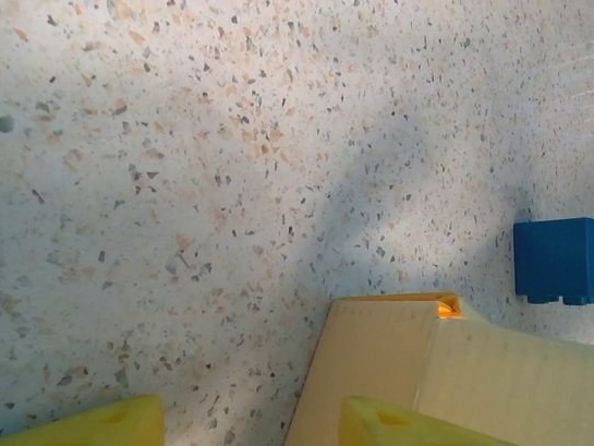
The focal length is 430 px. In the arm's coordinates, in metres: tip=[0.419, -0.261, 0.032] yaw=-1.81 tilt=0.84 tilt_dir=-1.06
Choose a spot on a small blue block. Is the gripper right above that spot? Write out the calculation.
Small blue block: pixel (555, 260)
Spot straight below the gripper: (205, 399)
Error right in the picture ~ 0.193 m
Error up in the picture ~ 0.042 m
Picture right, in the arm's axes = (cos(yaw), sin(yaw)) = (cos(-1.81), sin(-1.81)) = (-0.237, -0.972)
Picture up, in the arm's axes = (-sin(yaw), cos(yaw)) = (0.972, -0.237)
Move = error right * picture right + error up * picture up = 0.193 * (-0.237, -0.972) + 0.042 * (0.972, -0.237) = (-0.005, -0.198) m
Target = tip + move = (0.419, -0.261) + (-0.005, -0.198) = (0.414, -0.459) m
Distance to move = sqrt((-0.005)**2 + (-0.198)**2) = 0.198 m
Lined up (within 0.02 m)? 0.198 >= 0.02, so no
